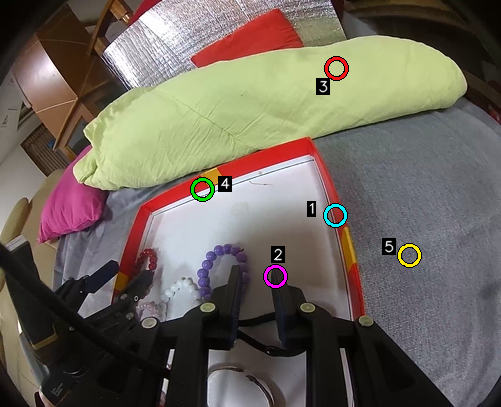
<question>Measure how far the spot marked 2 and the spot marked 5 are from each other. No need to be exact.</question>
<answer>About 104mm.</answer>
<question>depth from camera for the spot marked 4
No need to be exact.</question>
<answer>About 243mm.</answer>
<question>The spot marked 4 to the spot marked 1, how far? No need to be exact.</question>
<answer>About 172mm.</answer>
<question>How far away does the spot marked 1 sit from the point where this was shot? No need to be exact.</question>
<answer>About 136mm.</answer>
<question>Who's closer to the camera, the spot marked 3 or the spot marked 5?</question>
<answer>The spot marked 5.</answer>
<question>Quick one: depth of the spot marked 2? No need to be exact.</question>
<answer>About 108mm.</answer>
